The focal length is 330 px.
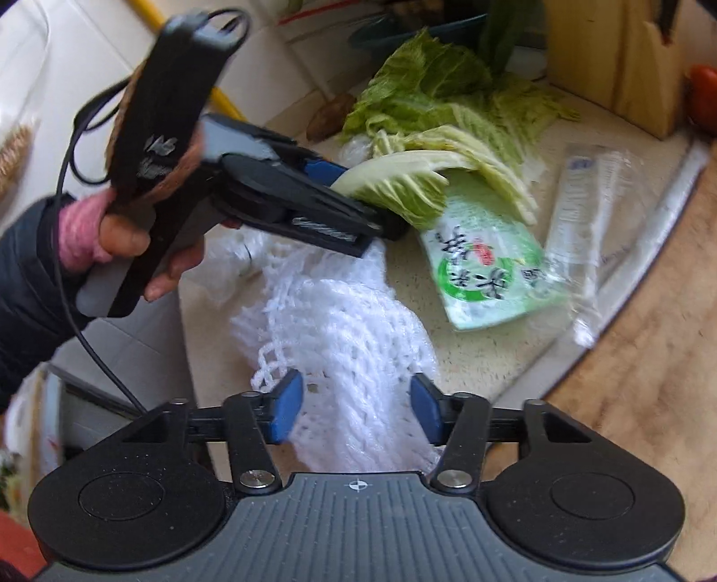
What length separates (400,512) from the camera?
4.8 centimetres

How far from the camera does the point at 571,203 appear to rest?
17.6 cm

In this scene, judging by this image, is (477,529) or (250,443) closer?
(477,529)

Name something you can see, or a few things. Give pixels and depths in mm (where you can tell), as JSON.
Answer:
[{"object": "white foam net", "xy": [345, 314]}, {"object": "green printed packet", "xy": [489, 255], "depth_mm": 169}, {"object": "cabbage leaf", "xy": [403, 179], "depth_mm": 162}, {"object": "clear plastic wrapper", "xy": [578, 215]}]

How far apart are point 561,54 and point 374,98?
0.206m

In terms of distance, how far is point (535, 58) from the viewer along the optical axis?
0.293 m

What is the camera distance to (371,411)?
0.414 feet

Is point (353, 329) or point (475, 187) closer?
point (353, 329)

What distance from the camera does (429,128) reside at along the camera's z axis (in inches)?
9.25

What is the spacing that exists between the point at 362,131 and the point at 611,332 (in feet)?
0.794

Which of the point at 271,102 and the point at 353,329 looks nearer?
the point at 353,329

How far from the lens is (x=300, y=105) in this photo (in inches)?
16.39

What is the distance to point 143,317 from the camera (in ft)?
1.634

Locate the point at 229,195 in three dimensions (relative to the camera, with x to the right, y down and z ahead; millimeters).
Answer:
(-54, -45, 128)

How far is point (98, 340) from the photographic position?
0.467 meters

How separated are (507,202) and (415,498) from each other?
0.172 meters

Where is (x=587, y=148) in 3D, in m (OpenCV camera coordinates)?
(0.188, -0.127, 0.207)
